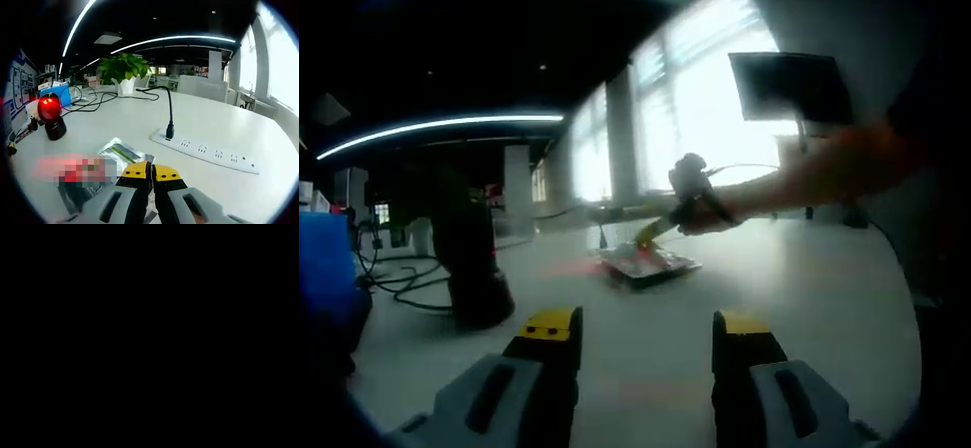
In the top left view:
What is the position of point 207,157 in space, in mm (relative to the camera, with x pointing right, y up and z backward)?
(105, -87, -170)

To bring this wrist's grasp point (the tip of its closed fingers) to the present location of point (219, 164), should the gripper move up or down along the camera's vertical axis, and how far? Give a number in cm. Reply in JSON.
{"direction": "down", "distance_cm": 4.2}

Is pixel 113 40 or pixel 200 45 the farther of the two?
pixel 200 45

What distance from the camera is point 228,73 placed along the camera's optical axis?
3.814 m

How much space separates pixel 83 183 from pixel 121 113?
29.4cm

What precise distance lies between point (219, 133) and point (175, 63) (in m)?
5.474

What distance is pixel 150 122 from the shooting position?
0.309m

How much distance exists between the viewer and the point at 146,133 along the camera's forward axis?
252mm

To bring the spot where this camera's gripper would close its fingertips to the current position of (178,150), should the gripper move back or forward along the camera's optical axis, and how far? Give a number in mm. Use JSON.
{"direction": "forward", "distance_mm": 67}

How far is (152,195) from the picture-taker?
3.88 inches

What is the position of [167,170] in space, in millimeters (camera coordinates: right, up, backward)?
(11, -55, -87)

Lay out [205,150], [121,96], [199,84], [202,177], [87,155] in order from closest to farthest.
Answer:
[202,177]
[87,155]
[205,150]
[121,96]
[199,84]

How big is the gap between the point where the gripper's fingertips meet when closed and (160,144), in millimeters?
88

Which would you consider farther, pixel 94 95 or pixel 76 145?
pixel 94 95

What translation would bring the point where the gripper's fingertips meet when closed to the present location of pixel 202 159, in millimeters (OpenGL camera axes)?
(82, -33, -38)

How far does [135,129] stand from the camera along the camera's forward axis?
26.9 centimetres

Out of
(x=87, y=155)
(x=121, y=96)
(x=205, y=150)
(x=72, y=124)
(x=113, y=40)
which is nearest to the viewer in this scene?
(x=87, y=155)

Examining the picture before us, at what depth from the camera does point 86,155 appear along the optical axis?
0.157m

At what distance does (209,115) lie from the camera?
0.369 metres

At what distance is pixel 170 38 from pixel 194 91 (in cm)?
362.3

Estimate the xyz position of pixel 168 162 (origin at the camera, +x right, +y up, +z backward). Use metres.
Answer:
(0.023, -0.087, -0.165)

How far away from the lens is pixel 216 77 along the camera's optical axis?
3.969m

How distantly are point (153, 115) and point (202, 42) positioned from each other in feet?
15.241

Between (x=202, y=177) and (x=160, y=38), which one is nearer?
(x=202, y=177)

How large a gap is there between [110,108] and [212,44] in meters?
4.760

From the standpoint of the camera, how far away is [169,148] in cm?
20.0

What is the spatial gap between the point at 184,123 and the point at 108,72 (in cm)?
54.3
